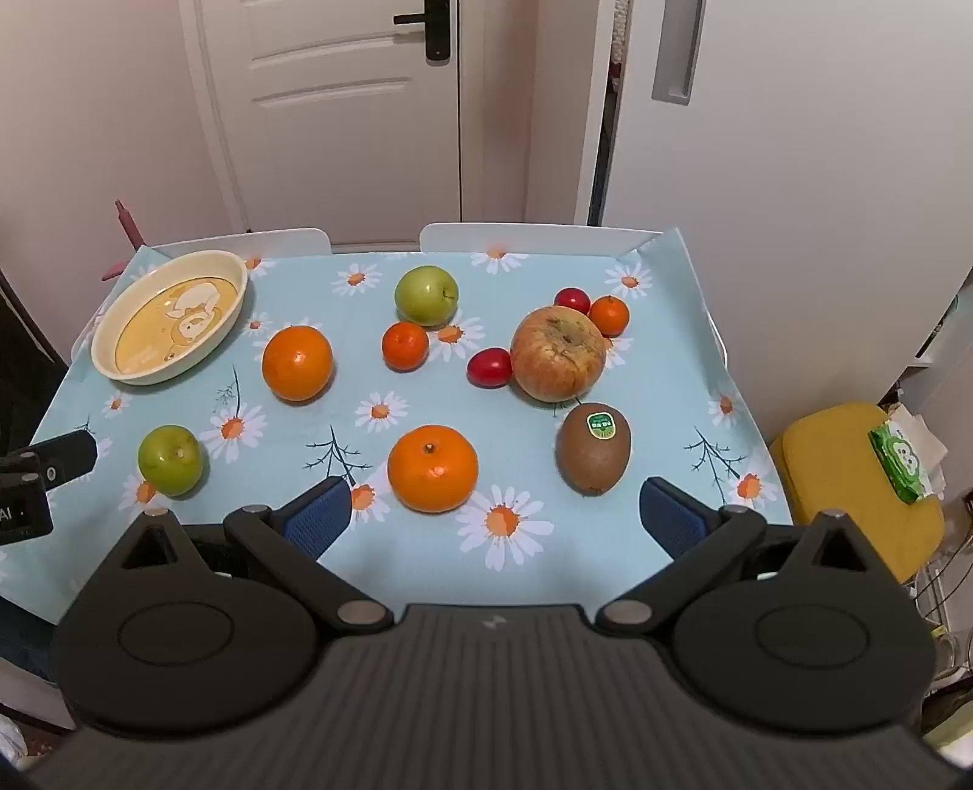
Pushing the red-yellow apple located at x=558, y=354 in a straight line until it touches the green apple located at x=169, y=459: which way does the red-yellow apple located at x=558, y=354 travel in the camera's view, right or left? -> left
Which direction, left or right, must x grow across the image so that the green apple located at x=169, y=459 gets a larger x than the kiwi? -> left
